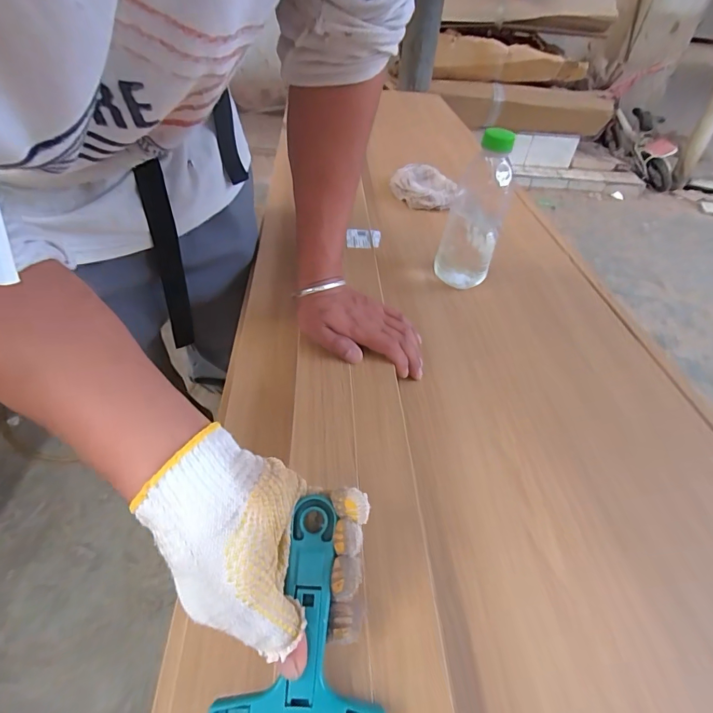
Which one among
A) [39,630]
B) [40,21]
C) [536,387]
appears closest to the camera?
[40,21]

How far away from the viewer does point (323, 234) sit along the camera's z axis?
458 millimetres

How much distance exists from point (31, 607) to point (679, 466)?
1125mm

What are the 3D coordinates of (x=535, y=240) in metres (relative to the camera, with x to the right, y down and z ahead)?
(0.333, -0.216, 0.775)

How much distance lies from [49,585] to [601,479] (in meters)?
1.036

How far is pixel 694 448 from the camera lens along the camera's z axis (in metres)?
0.470

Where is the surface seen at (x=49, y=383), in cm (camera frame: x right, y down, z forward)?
(-18.9, 1.7, 25.7)

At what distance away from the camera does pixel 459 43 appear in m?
2.161

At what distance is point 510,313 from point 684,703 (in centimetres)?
45.5

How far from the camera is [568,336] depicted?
1.976ft

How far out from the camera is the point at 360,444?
39.6 cm

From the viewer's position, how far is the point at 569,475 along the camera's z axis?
427 mm

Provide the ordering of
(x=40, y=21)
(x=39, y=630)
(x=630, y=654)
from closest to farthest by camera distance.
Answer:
(x=40, y=21), (x=630, y=654), (x=39, y=630)

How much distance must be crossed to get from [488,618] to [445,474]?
0.412ft

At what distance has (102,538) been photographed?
916 mm

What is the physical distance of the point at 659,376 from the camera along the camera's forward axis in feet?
1.793

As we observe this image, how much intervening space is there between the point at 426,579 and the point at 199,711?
0.577 ft

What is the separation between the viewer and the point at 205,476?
23.2 centimetres

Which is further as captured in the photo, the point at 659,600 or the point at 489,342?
the point at 489,342

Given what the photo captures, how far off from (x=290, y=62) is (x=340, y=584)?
1.388 feet

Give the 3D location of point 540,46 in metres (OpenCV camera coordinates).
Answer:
(0.939, -1.576, 2.121)

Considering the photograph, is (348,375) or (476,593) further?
(348,375)

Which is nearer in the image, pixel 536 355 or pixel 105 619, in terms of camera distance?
pixel 536 355
